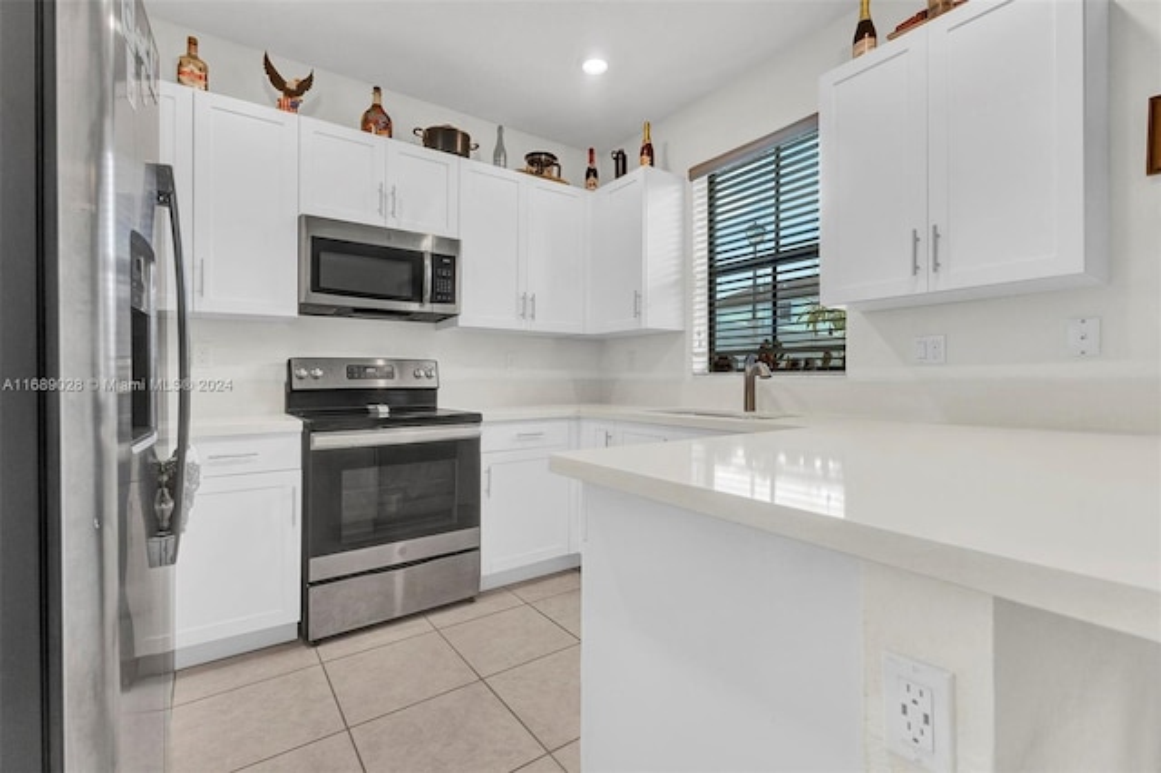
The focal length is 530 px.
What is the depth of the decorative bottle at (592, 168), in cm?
366.8
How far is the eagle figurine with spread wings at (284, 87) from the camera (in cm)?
262.9
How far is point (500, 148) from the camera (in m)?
3.387
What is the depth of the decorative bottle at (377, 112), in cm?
287.5
